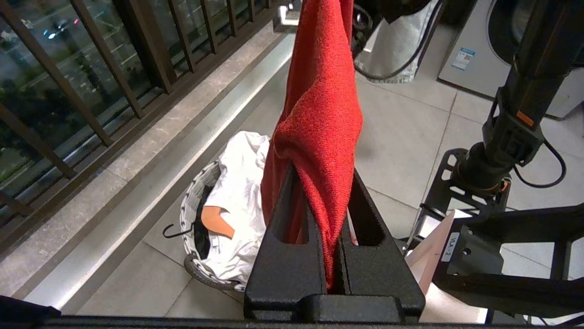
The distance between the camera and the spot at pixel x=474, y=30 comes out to 128.6 centimeters.
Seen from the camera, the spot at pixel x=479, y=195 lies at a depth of 64.7 centimeters.
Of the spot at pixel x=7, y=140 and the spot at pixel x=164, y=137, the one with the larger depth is the spot at pixel x=164, y=137.
